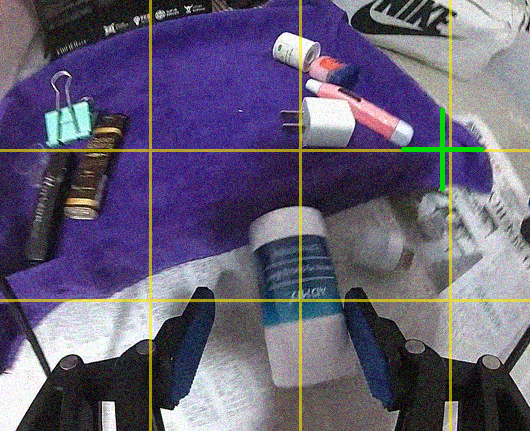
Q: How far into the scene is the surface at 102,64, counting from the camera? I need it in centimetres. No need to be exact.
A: 19cm or so.
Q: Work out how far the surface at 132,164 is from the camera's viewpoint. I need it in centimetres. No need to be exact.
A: 16cm or so.
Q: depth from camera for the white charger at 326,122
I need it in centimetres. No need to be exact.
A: The white charger at 326,122 sits about 16cm away.
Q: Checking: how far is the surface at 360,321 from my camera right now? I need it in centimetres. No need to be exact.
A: I'd say 9cm.
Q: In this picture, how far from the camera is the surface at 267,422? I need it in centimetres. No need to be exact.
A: It's 10cm away.
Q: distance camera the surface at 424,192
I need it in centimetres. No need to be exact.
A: 17cm, roughly.
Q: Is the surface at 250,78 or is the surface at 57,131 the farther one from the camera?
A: The surface at 250,78 is further away.
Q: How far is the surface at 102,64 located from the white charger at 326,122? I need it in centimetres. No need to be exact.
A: Looks like 21cm.
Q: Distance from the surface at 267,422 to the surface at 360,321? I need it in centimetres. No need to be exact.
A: Approximately 7cm.
